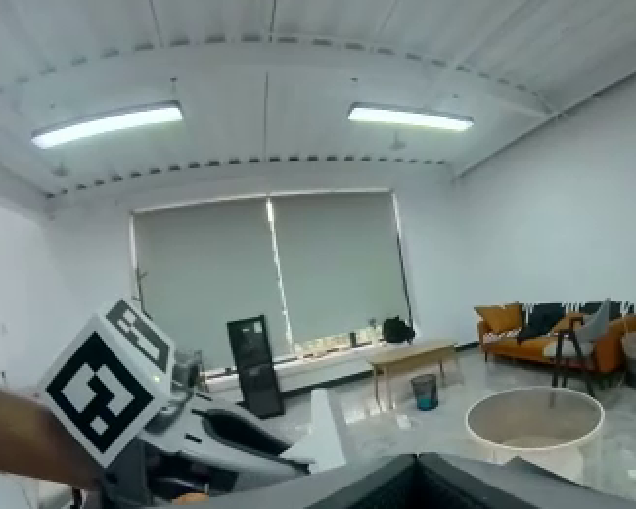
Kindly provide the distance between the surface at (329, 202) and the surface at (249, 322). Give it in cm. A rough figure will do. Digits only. 184
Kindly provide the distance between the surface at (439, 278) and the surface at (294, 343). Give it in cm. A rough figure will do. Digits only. 211
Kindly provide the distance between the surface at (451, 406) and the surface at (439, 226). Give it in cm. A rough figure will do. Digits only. 264
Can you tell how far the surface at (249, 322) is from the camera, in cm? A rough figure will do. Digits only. 293
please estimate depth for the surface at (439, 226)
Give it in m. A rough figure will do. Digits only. 3.96
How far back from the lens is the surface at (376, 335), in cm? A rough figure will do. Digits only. 376
